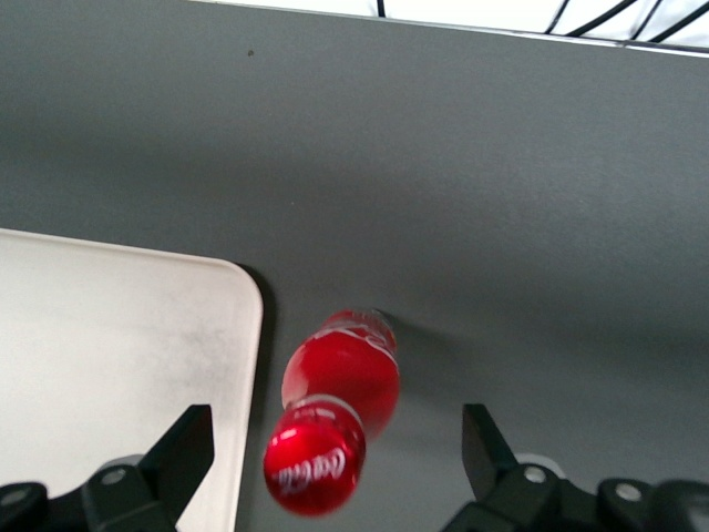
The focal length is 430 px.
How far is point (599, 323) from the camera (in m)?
0.288
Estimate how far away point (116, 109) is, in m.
0.301
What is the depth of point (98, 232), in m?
0.303
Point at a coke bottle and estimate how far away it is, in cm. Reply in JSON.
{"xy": [340, 377], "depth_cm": 15.6}
